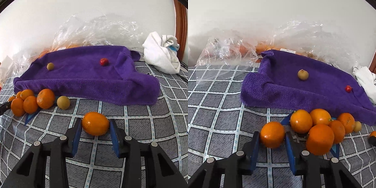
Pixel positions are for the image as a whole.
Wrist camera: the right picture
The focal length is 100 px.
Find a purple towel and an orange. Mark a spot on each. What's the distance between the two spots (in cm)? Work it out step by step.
Purple towel: at (306, 92), depth ≈ 14.9 cm
Orange: at (272, 134), depth ≈ 10.6 cm
Gap across the image ≈ 7.6 cm
Depth gap = 14.9 − 10.6 = 4.3 cm
Distance = √(gap across the image² + depth gap²) = √(7.6² + 4.3²) = 8.7 cm
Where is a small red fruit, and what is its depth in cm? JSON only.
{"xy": [348, 88], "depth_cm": 24.4}
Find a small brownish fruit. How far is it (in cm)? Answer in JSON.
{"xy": [303, 74], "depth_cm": 21.9}
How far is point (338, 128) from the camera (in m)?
0.12
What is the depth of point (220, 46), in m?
0.22
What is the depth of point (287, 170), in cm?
10.3
